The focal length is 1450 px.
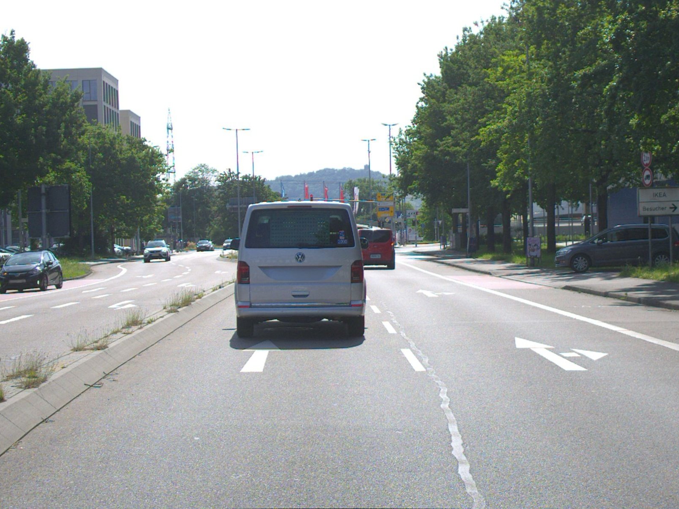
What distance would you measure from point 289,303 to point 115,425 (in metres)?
8.51

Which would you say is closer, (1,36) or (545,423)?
(545,423)

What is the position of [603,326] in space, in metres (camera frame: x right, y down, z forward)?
(4.11, 1.12, 22.63)

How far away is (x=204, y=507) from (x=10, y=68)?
7072cm

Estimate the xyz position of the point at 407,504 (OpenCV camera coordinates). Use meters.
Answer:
(0.37, 1.37, 7.99)

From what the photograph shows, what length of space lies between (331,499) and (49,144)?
70360 millimetres

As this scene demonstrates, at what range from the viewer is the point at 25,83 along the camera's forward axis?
255 feet

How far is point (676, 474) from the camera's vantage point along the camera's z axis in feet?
29.6

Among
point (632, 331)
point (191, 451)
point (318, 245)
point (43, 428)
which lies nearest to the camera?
point (191, 451)

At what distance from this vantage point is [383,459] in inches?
382

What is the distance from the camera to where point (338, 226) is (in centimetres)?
1970

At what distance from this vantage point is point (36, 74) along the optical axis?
78216mm

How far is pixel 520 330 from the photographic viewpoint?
21.6 m

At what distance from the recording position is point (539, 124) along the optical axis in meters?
61.2

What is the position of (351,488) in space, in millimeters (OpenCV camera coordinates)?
(69, 1374, 8601)

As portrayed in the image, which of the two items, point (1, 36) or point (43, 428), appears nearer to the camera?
point (43, 428)

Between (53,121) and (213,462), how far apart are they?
70.4 meters

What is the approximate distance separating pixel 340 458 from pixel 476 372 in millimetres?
6083

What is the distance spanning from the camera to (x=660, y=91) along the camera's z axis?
39451 mm

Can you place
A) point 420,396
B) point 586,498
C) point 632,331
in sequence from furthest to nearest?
point 632,331 > point 420,396 > point 586,498

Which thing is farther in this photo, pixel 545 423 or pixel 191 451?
pixel 545 423

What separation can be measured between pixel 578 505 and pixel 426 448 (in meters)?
2.25

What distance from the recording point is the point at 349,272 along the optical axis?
19.6 m
